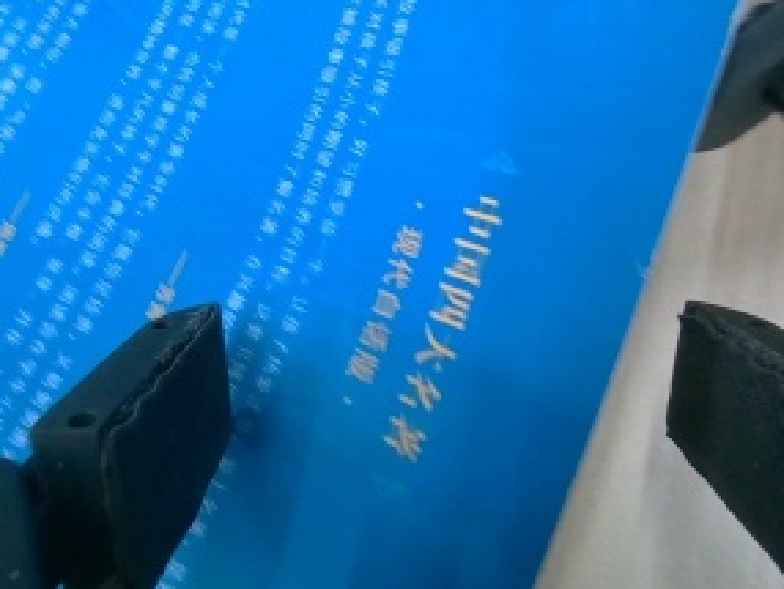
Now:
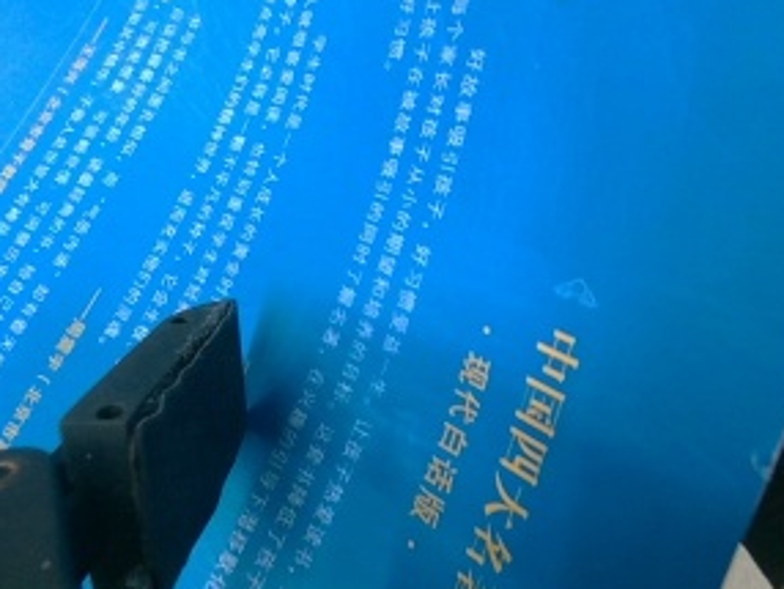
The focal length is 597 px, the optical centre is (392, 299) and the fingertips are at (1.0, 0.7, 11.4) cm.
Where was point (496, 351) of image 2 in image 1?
[427, 221]
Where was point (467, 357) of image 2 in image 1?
[400, 230]
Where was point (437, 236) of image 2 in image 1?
[373, 132]
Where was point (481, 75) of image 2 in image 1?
out of view
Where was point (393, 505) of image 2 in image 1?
[328, 367]
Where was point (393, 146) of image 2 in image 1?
[332, 56]
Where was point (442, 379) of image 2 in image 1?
[377, 251]
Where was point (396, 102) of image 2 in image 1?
[335, 19]
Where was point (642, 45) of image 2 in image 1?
out of view
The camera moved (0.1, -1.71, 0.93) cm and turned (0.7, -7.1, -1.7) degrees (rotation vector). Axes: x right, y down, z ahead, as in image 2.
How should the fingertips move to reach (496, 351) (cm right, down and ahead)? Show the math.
Match in image 1: (427, 221)
Lens distortion: small
Without the rotation = (427, 221) rotated by (-0.7, 7.1, 1.7) degrees = (504, 229)
Disparity in y = 229 - 351 = -122 px
Pixels from centre = 229 - 299 = -70 px
Depth = (focal length * move down - pixels from centre * move ahead) / disparity = (597 * (-1.71) - (-70) * 0.93) / (-122) = (-1020.87 - (-65.1)) / (-122) = -955.77 / (-122) = 7.8 cm
Right of the camera = (x - centre x) * depth / focal length = (496 - 392) * 7.8 / 597 = 1.4 cm
Down from the camera = (y - centre y) * depth / focal length = (351 - 299) * 7.8 / 597 = 0.7 cm
From the fingertips = (right, down, depth) - fingertips = (1.4, 0.7, 7.8) - (1.0, 0.7, 11.4) = (0.4, 0.0, -3.6) cm
Would the fingertips close on that exact spot? maybe
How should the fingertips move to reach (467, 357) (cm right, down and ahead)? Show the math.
Match in image 1: (400, 230)
Lens distortion: small
Without the rotation = (400, 230) rotated by (-0.7, 7.1, 1.7) degrees = (476, 238)
Disparity in y = 238 - 357 = -119 px
Pixels from centre = 238 - 299 = -61 px
Depth = (focal length * move down - pixels from centre * move ahead) / disparity = (597 * (-1.71) - (-61) * 0.93) / (-119) = (-1020.87 - (-56.73)) / (-119) = -964.14 / (-119) = 8.1 cm
Right of the camera = (x - centre x) * depth / focal length = (467 - 392) * 8.1 / 597 = 1.0 cm
Down from the camera = (y - centre y) * depth / focal length = (357 - 299) * 8.1 / 597 = 0.8 cm
From the fingertips = (right, down, depth) - fingertips = (1.0, 0.8, 8.1) - (1.0, 0.7, 11.4) = (0.0, 0.1, -3.3) cm
Would the fingertips close on that exact spot? maybe
